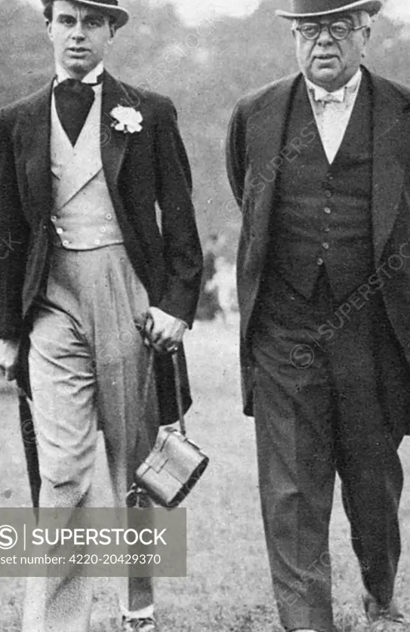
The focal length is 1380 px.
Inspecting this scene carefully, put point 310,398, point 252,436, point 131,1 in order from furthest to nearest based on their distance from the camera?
point 252,436, point 131,1, point 310,398

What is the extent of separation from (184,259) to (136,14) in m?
2.81

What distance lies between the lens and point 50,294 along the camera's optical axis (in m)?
5.09

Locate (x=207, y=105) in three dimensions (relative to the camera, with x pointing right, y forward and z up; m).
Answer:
(0.01, 8.09, 1.23)

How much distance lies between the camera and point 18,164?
5163 millimetres

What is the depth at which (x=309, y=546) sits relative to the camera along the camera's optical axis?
501cm

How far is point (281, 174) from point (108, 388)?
3.32ft

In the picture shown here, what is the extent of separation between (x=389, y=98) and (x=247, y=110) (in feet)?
1.78

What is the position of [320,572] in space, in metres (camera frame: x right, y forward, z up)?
(0.42, 4.98, -0.92)

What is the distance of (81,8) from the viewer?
5.06 m

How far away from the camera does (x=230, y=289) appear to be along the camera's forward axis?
9833 millimetres

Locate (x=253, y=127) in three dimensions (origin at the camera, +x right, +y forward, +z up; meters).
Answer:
(0.18, 5.17, 0.70)

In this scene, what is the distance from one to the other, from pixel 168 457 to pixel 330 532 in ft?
6.38

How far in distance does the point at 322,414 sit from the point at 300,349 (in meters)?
0.26

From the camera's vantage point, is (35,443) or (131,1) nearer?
(35,443)

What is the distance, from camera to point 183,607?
5.55 metres

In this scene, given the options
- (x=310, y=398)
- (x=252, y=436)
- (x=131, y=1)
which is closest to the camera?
(x=310, y=398)

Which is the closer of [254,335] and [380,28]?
[254,335]

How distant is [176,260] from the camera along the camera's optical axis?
5.25 m

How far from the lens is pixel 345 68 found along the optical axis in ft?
16.5

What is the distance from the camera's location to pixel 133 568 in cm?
523

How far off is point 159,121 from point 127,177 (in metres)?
0.27

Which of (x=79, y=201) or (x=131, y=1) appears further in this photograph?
(x=131, y=1)
